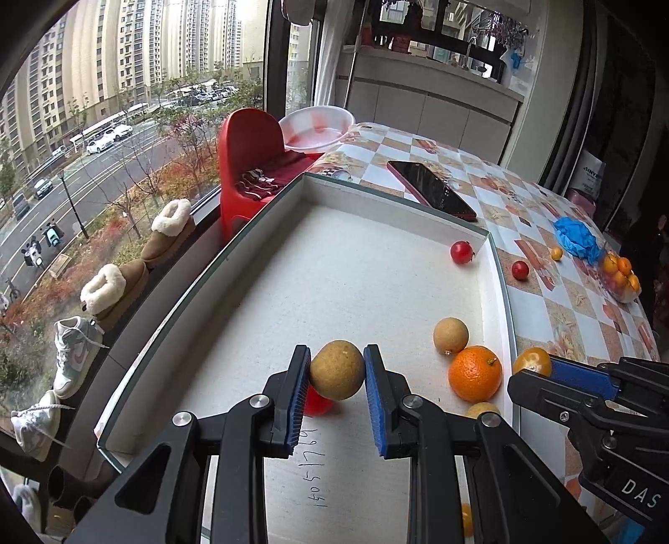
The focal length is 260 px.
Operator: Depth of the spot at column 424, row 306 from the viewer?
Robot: 8 inches.
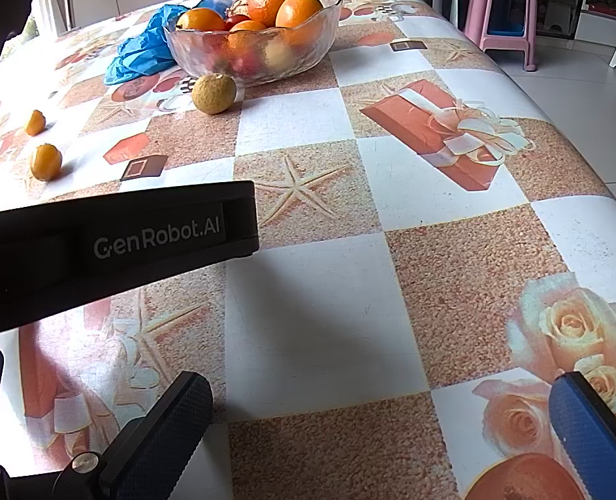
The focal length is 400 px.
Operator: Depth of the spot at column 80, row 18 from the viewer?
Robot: 52 inches.
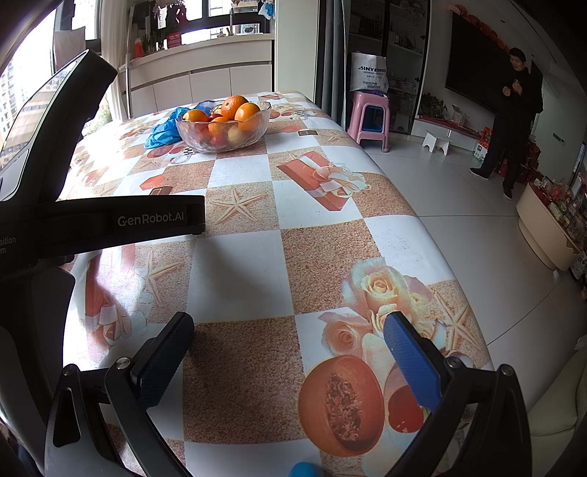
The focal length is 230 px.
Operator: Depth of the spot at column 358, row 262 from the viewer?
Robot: 6 inches.
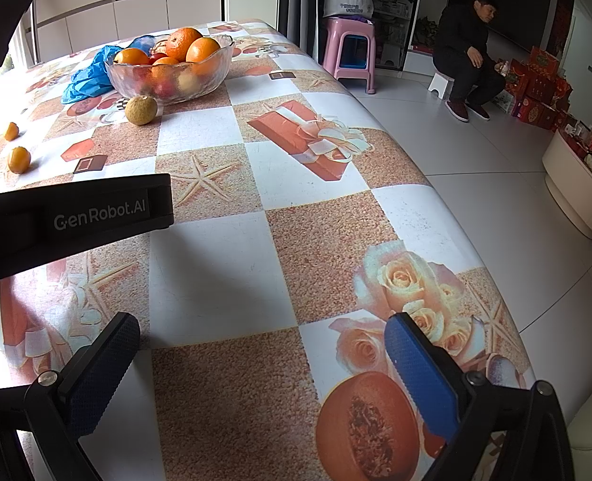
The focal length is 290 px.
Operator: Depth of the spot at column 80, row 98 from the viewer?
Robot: 10 inches.
